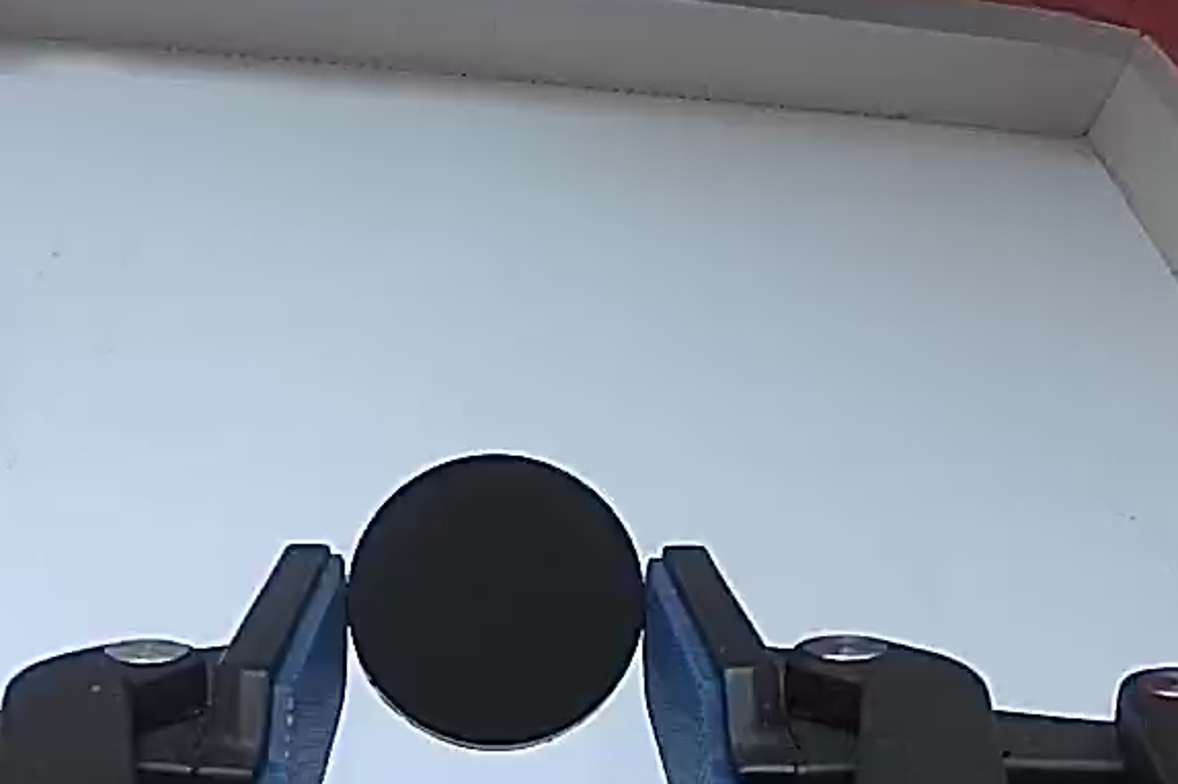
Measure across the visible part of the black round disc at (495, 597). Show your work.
Real size ≈ 3.1 cm
Endpoints: (495, 456), (495, 748)
Apparent size = 748 − 456 = 292 px
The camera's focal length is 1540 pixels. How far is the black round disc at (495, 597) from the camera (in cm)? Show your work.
Distance = focal length × real size ÷ apparent size = 1540 × 3.1 ÷ 292 = 16.3 cm
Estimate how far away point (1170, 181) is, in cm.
35.1
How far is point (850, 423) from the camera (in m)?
0.28
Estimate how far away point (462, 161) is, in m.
0.32
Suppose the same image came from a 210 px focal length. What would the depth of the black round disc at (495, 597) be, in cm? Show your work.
Distance = focal length × real size ÷ apparent size = 210 × 3.1 ÷ 292 = 2.2 cm
